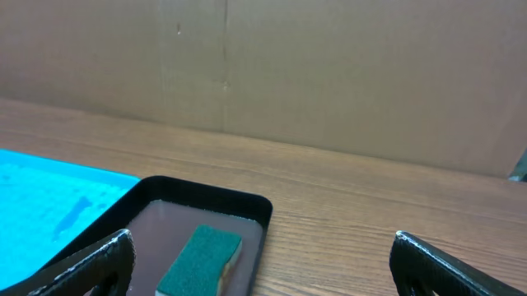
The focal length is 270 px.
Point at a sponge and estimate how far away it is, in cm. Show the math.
Position in the image: (194, 276)
Edges: (179, 256), (226, 279)
Apparent size = √((226 - 179)² + (279 - 256)²) = 52 px
Physical size ≈ 5.3 cm
Depth = focal length × physical size / apparent size = 270 × 5.3 / 52 = 27.5 cm
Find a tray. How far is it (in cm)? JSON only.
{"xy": [167, 205], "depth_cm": 38.3}
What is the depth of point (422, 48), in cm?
51.0
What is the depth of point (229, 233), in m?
0.308
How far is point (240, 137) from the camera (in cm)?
63.8
